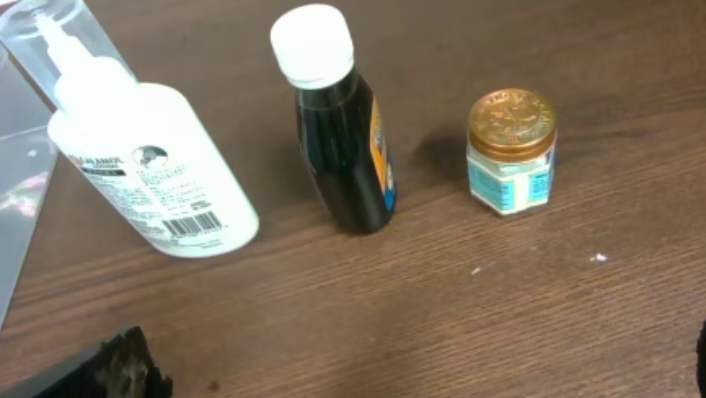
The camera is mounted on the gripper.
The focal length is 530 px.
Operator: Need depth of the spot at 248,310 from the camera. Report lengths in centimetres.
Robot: 26.4 centimetres or so.
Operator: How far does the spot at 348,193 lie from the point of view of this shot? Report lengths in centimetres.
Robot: It's 24.5 centimetres away.
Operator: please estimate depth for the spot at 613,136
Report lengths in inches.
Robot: That's 10.8 inches.
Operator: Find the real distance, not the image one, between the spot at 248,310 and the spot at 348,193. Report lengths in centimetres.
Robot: Estimated: 7.6 centimetres.
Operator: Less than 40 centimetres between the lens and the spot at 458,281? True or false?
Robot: True.
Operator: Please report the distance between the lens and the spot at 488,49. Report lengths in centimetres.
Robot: The spot at 488,49 sits about 34.4 centimetres away.
